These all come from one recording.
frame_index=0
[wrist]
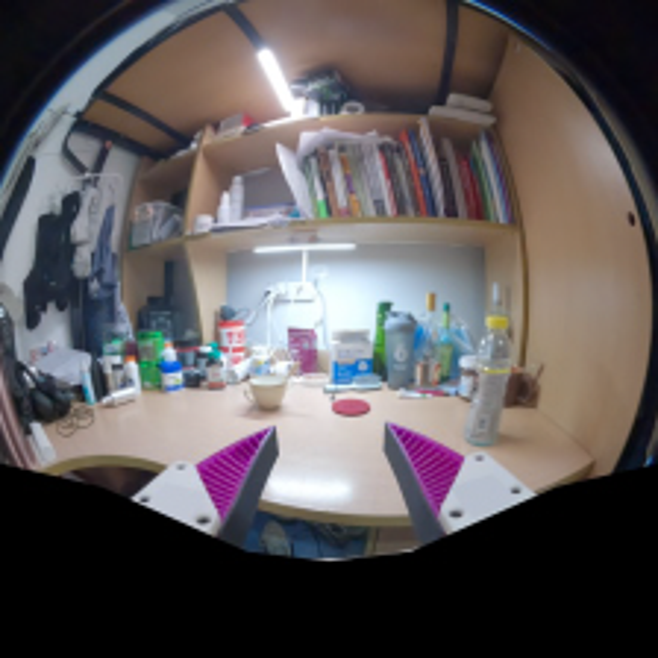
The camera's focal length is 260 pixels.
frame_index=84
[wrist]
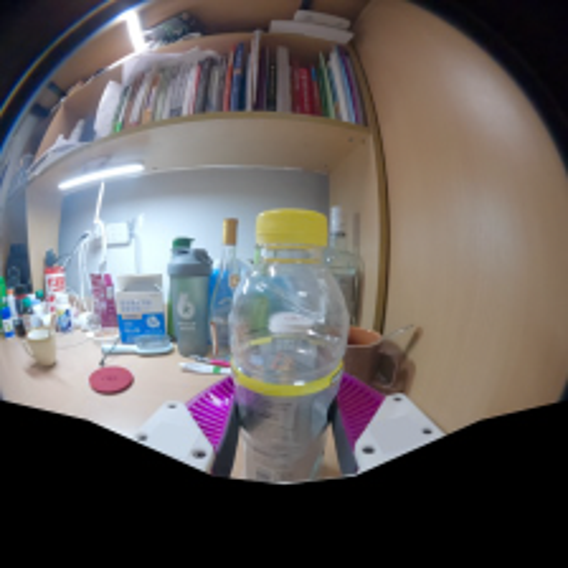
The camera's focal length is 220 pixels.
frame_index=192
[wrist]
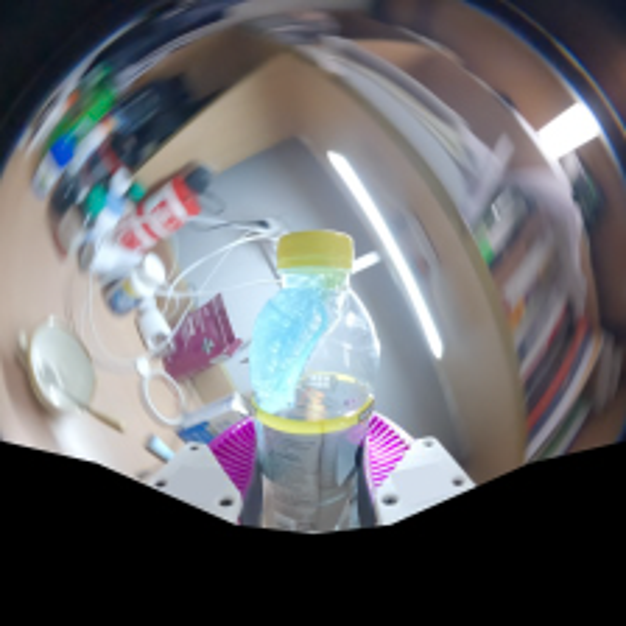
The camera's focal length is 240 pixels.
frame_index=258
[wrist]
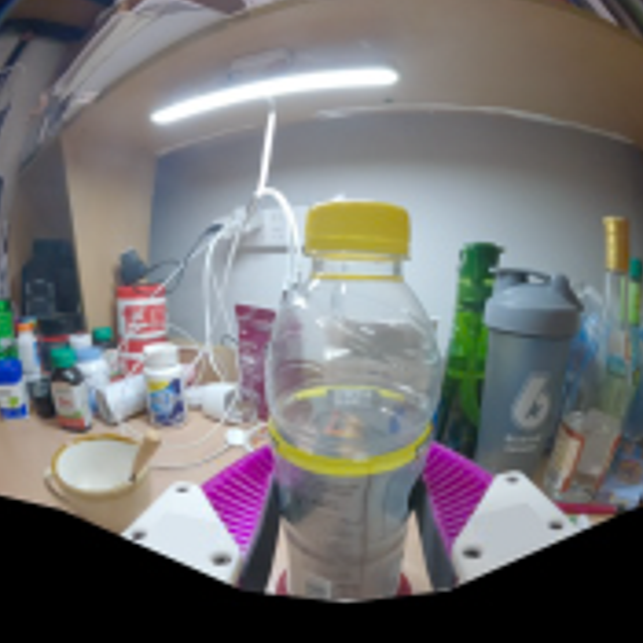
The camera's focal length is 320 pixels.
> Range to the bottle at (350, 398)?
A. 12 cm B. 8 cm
B.
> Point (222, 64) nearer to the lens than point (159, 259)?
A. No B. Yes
B.
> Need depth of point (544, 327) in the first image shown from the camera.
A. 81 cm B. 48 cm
B.
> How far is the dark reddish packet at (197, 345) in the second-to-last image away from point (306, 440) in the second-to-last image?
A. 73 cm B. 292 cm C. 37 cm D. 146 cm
C.
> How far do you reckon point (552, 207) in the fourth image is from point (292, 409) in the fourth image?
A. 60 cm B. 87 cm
A.
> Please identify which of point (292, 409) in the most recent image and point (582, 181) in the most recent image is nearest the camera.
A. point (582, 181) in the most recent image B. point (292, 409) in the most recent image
B.
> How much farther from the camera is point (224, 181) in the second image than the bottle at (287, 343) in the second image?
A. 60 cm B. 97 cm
A.
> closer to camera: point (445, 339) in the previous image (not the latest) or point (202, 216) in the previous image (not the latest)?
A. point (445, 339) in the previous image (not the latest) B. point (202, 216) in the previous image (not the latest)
A.
